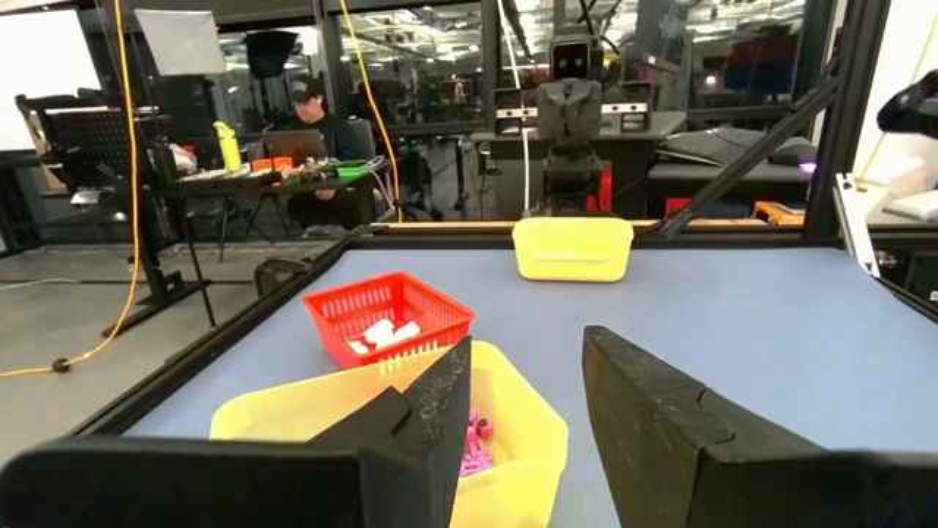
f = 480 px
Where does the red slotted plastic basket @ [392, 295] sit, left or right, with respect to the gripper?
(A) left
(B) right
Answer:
(A)
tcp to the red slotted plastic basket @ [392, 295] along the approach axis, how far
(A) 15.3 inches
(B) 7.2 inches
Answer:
(A)
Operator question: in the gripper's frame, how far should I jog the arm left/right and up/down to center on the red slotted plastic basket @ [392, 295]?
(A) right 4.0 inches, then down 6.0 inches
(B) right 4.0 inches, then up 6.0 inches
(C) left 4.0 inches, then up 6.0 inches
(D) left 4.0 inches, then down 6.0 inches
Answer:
(D)
